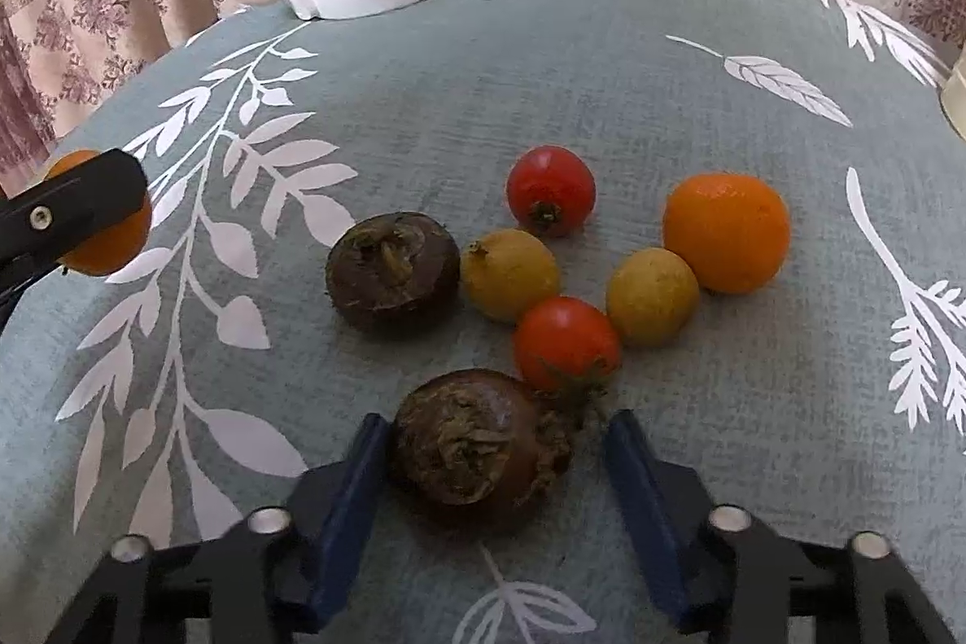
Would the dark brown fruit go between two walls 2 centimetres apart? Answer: No
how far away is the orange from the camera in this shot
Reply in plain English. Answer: The orange sits about 10.4 centimetres away.
